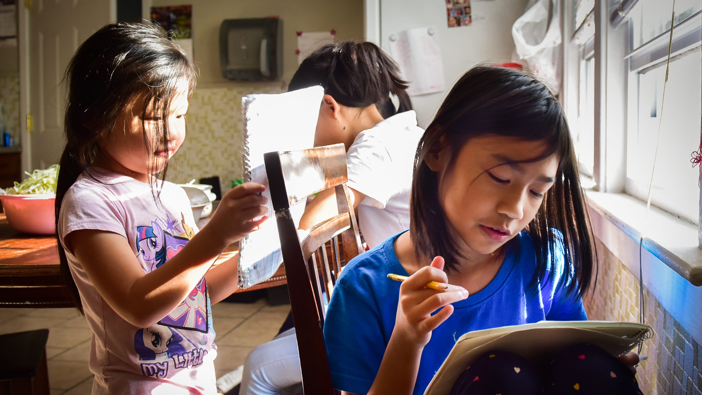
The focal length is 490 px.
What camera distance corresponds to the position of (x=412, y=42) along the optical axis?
7.93 ft

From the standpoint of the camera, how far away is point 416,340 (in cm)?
61

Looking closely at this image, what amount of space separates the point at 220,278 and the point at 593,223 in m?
0.97

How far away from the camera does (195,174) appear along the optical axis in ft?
13.4

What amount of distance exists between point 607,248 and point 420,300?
91cm

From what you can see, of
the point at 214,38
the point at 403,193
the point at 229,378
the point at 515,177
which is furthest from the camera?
the point at 214,38

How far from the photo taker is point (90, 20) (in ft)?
11.9

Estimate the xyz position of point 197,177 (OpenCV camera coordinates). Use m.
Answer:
(-1.29, -0.17, 4.09)

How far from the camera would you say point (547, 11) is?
7.19 feet

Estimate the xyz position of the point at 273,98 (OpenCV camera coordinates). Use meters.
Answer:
(-0.12, -0.15, 0.74)

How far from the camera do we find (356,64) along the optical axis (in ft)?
4.66

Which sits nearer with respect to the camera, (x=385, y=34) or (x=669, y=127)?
(x=669, y=127)

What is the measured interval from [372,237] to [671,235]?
2.59 ft

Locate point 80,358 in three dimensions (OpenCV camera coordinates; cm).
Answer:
(-130, 77, 235)

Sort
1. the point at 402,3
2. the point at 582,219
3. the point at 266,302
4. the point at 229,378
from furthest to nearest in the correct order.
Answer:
1. the point at 266,302
2. the point at 402,3
3. the point at 229,378
4. the point at 582,219

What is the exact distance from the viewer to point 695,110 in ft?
3.28

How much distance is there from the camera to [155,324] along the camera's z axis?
0.85 meters

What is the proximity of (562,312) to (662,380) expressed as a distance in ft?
0.66

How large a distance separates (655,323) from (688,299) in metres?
0.23

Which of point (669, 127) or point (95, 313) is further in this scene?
point (669, 127)

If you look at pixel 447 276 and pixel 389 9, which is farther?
pixel 389 9

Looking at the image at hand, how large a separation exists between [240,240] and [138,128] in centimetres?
29

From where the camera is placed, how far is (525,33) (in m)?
2.24
